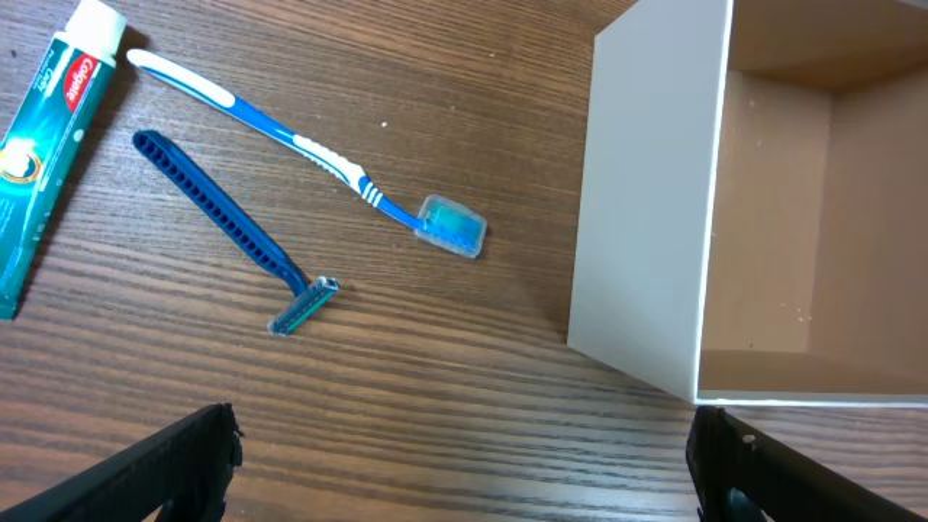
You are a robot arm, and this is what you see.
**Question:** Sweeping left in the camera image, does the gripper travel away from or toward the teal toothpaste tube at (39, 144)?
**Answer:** toward

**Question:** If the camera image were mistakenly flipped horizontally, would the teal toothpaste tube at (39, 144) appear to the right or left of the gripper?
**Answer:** right

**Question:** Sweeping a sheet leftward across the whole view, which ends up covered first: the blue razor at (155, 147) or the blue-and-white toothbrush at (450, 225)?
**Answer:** the blue-and-white toothbrush

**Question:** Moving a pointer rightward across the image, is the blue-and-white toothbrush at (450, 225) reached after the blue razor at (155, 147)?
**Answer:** yes

